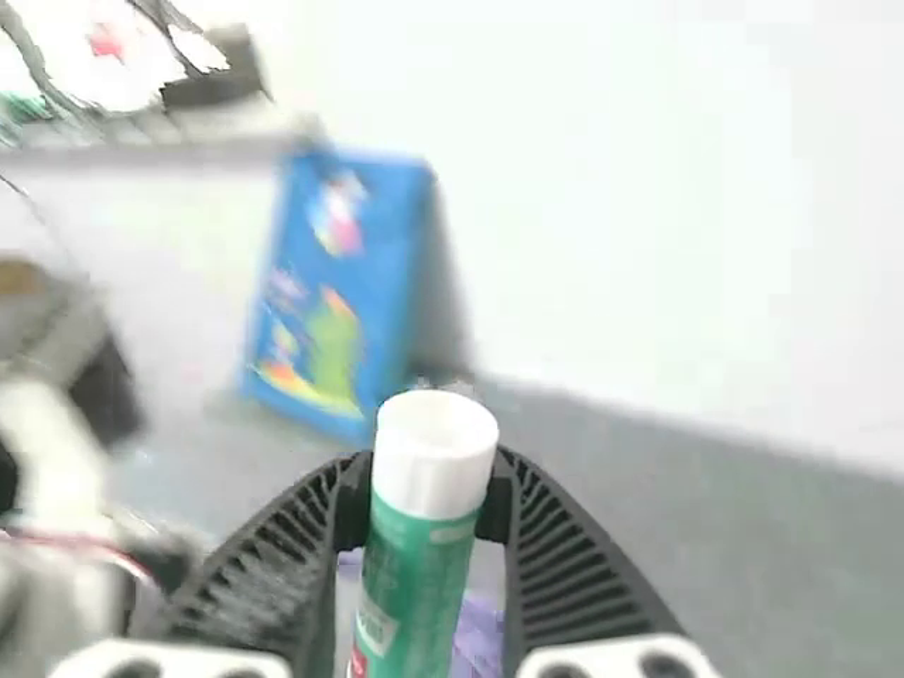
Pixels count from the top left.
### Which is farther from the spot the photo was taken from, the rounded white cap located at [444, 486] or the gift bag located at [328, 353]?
the gift bag

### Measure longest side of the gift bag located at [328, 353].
0.267 m

